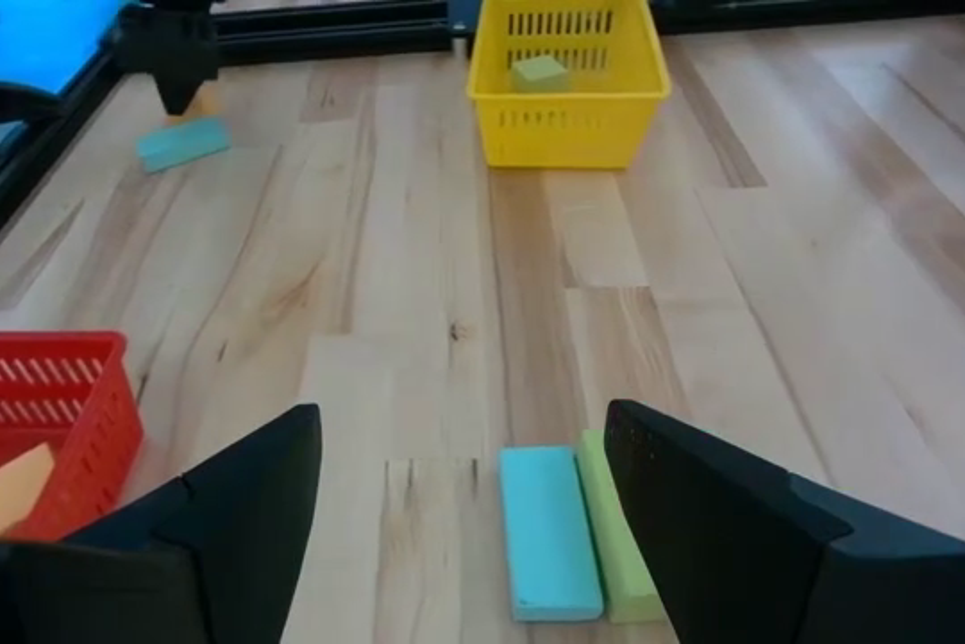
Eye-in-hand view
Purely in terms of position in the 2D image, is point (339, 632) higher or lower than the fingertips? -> Lower
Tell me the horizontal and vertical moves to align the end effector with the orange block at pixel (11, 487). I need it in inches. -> Left 6 inches / down 3 inches
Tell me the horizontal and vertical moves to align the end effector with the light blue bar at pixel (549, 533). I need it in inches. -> Right 2 inches / down 3 inches
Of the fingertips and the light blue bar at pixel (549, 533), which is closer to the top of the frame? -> The fingertips
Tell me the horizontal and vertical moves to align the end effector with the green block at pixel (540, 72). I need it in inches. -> Right 3 inches / up 3 inches
